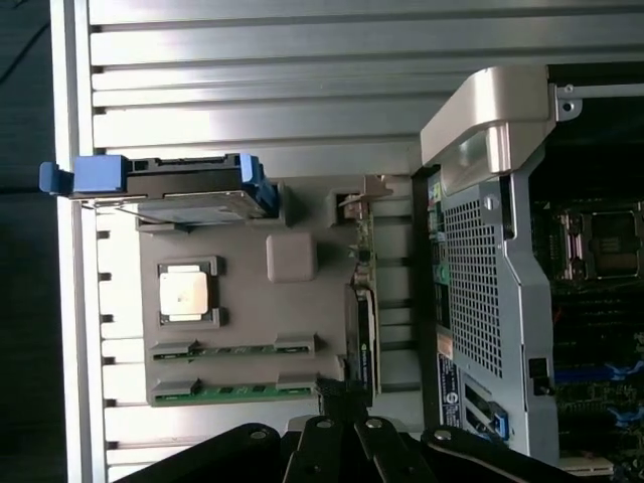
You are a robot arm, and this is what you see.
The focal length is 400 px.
Report the depth value at pixel 637,175.
14.3 inches.
Can you tell how far pixel 330,121 is from the camera?
Approximately 15.0 inches.
Pick the nearer of pixel 303,196 and pixel 37,423.
Closer: pixel 303,196
What's the 3D distance pixel 551,257 to pixel 330,121?
Looks like 9.6 inches.
which is deeper pixel 577,391 or pixel 456,226
It would be pixel 577,391.
Checking: how far is pixel 551,257 from my camera right now?
The depth is 14.3 inches.
Give the 3D distance separating pixel 637,175 and pixel 37,423.
Close to 60.6 inches.
Can you measure pixel 456,226 to pixel 303,196?
Roughly 5.6 inches.
